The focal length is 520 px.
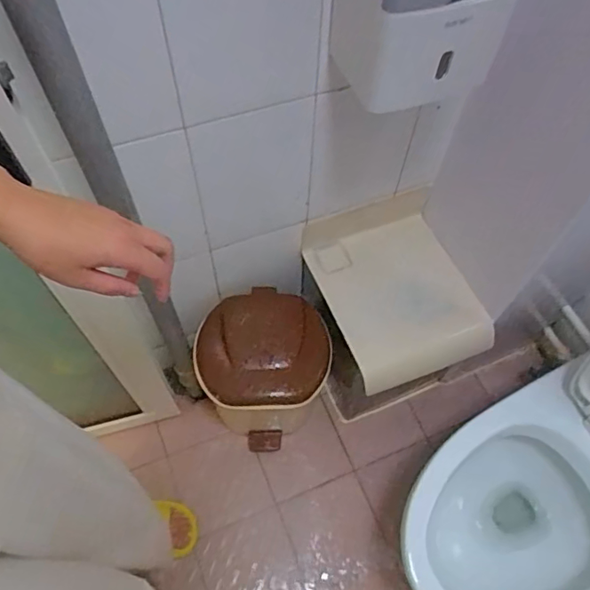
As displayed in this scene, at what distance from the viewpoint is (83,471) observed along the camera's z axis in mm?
641

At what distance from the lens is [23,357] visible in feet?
3.04

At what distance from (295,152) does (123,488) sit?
1.990 ft

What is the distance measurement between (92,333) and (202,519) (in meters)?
0.55

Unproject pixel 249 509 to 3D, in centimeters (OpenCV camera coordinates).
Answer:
(-10.3, 48.2, 115.3)

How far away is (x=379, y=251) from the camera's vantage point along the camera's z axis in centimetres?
105.4

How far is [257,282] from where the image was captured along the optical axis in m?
1.06

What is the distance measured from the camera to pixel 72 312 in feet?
2.45

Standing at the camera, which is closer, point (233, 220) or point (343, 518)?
point (233, 220)

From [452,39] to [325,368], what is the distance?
0.62 metres

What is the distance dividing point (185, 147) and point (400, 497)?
0.88m

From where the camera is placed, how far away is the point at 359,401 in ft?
4.08

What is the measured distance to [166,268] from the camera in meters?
0.45

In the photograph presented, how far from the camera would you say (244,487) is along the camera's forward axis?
3.848 feet

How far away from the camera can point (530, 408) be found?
935mm

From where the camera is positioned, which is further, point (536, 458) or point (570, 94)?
point (536, 458)

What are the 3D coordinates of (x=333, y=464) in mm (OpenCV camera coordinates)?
(90, 396, 1198)

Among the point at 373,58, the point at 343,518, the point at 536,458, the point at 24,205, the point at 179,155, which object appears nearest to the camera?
the point at 24,205

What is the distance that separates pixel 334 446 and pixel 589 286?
672 millimetres

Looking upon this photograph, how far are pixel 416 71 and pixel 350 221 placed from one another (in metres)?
0.41

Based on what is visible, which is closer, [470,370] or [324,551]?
[324,551]

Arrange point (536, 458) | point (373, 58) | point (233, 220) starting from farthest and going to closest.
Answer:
point (536, 458), point (233, 220), point (373, 58)

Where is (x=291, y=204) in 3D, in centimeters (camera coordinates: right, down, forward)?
(-0.6, -17.0, 97.8)
